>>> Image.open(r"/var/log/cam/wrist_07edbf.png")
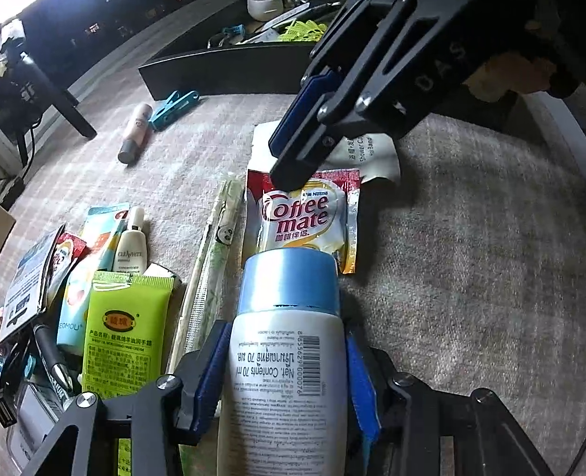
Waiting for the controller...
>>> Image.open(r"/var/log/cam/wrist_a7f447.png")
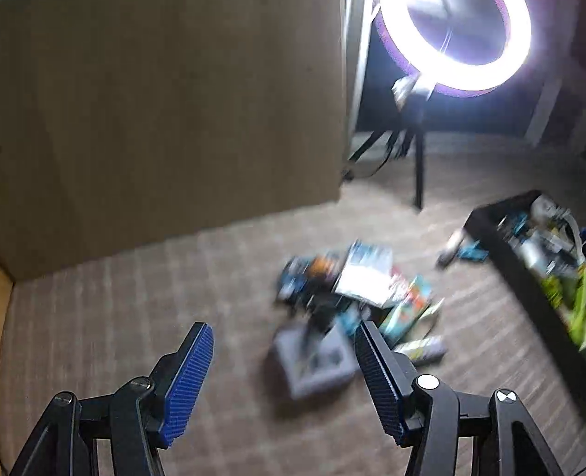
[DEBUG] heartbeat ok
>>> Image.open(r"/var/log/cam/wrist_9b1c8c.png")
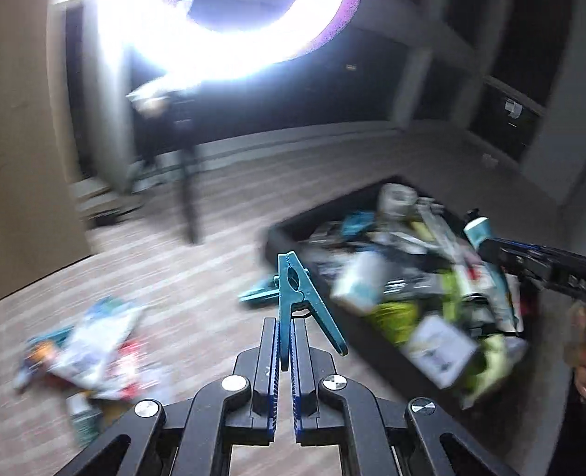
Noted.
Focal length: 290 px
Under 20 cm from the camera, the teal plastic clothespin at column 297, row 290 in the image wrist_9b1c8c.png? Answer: yes
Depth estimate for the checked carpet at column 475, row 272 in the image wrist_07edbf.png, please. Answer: around 12.5 cm
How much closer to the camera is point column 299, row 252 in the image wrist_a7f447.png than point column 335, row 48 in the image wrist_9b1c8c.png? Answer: 20.2 cm
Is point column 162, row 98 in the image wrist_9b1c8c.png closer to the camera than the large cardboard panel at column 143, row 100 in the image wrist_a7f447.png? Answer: no
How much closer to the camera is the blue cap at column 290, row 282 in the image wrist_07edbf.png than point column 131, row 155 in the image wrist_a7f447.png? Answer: 16.5 cm
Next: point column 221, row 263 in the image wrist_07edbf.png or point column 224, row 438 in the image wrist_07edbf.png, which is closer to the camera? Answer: point column 224, row 438 in the image wrist_07edbf.png
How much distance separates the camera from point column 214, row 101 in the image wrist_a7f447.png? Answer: around 27.5 cm
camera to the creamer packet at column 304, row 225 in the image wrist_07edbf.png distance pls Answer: around 14.4 cm
